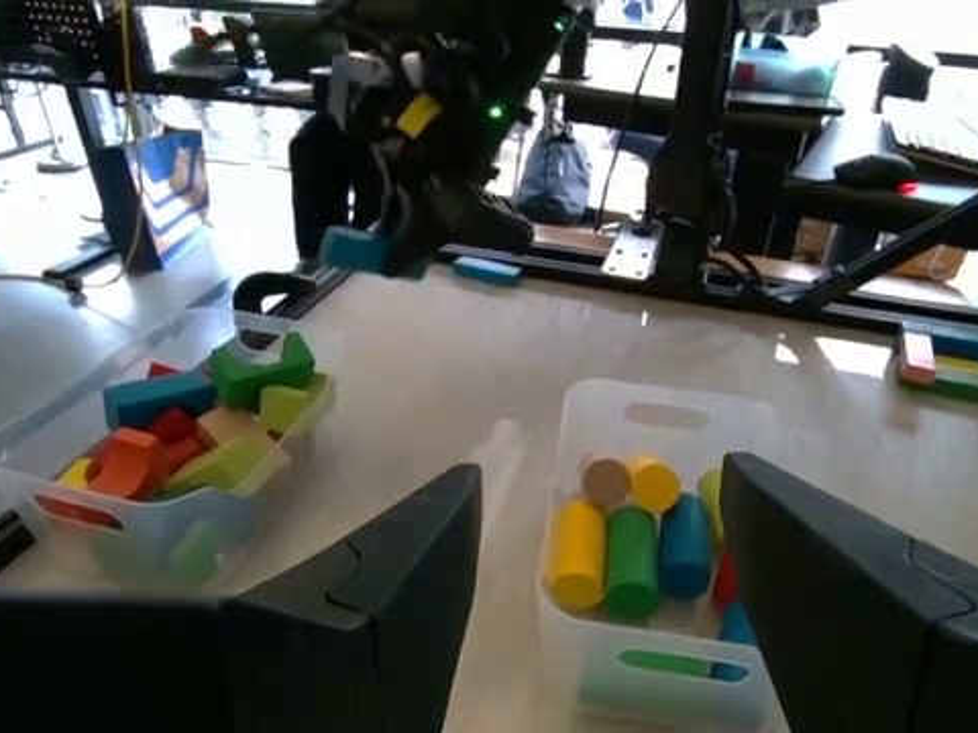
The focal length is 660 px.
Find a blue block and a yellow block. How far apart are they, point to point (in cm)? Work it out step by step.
Blue block: at (137, 400), depth ≈ 41.2 cm
Yellow block: at (577, 562), depth ≈ 37.1 cm
Offset across the image ≈ 28.7 cm
Depth offset = 41.2 - 37.1 = 4.1 cm
Total distance = √(offset across the image² + depth offset²) = √(28.7² + 4.1²) = 29.0 cm
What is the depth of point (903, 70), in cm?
179.6
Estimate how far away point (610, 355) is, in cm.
63.2
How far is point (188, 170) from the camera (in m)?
2.915
